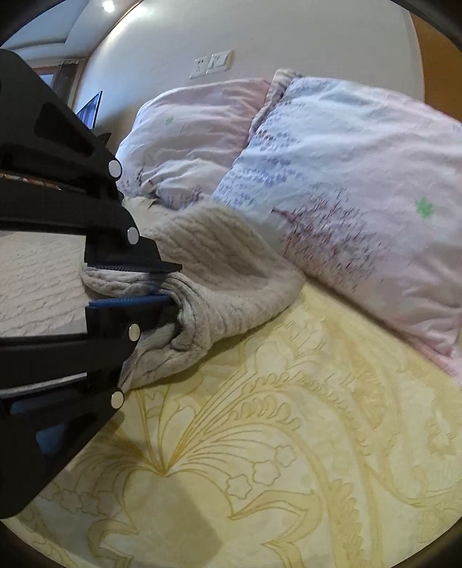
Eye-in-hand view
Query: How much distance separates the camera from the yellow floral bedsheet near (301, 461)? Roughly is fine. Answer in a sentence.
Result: The photo places the yellow floral bedsheet near (301, 461) at a depth of 0.07 m.
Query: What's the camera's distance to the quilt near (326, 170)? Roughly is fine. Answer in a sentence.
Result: The depth of the quilt near (326, 170) is 0.20 m.
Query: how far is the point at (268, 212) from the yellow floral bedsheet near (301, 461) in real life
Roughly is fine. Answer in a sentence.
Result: A straight line from the yellow floral bedsheet near (301, 461) to the point at (268, 212) would be 0.25 m long.
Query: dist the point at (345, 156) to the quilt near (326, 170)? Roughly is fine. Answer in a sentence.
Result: A string stretched from the point at (345, 156) to the quilt near (326, 170) would measure 0.03 m.
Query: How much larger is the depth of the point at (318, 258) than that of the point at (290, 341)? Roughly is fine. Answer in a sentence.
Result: The depth of the point at (318, 258) exceeds that of the point at (290, 341) by 0.08 m.
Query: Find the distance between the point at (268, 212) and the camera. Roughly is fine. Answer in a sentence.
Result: Looking through the camera, the point at (268, 212) is about 0.25 m away.
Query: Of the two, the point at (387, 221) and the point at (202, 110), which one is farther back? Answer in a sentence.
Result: Of the point at (387, 221) and the point at (202, 110), the more remote from the camera is the point at (202, 110).
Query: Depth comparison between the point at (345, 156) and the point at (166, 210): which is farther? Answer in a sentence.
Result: Between the point at (166, 210) and the point at (345, 156), the one that lies farther from the camera is the point at (166, 210).
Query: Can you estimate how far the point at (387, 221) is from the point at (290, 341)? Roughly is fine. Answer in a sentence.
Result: A string stretched from the point at (290, 341) to the point at (387, 221) would measure 0.15 m.
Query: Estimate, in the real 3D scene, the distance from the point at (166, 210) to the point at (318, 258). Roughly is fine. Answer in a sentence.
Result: The real-world distance between the point at (166, 210) and the point at (318, 258) is approximately 0.30 m.
